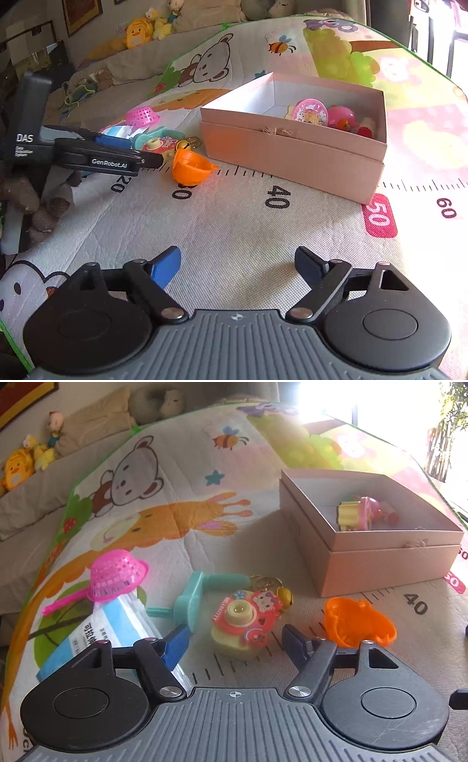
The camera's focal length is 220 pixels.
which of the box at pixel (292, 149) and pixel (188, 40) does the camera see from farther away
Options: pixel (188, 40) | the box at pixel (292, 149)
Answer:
pixel (188, 40)
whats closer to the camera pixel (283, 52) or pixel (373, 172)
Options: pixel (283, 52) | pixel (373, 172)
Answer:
pixel (373, 172)
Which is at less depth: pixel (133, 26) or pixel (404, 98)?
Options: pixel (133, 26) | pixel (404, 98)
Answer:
pixel (404, 98)
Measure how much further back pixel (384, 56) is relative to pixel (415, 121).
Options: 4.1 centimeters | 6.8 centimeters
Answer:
6.8 centimeters
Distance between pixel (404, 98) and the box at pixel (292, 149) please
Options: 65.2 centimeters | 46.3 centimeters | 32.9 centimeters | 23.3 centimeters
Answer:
32.9 centimeters
